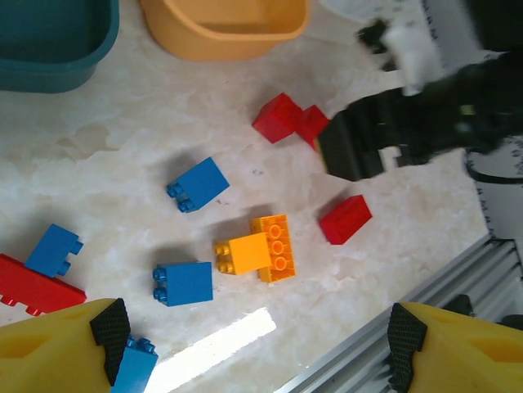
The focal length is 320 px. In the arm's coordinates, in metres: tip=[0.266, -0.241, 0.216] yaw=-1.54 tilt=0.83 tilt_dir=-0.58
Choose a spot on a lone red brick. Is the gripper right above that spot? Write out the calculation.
Lone red brick: at (345, 219)
Spot straight below the gripper: (127, 280)
Offset right in the image ~ 0.226 m
Offset up in the image ~ 0.064 m
Image right, in the arm's axes = (cos(yaw), sin(yaw)) = (cos(-1.54), sin(-1.54)) = (0.031, -1.000)
Image up, in the arm's axes = (-sin(yaw), cos(yaw)) = (1.000, 0.031)
Move = offset right * image right + offset up * image up = 0.226 * (0.031, -1.000) + 0.064 * (1.000, 0.031) = (0.071, -0.224) m
Target = tip + move = (0.266, -0.241) + (0.071, -0.224) = (0.337, -0.465) m
Length of the move = sqrt(0.071**2 + (-0.224)**2) = 0.235 m
Lined up (within 0.02 m)? 0.235 >= 0.02, so no
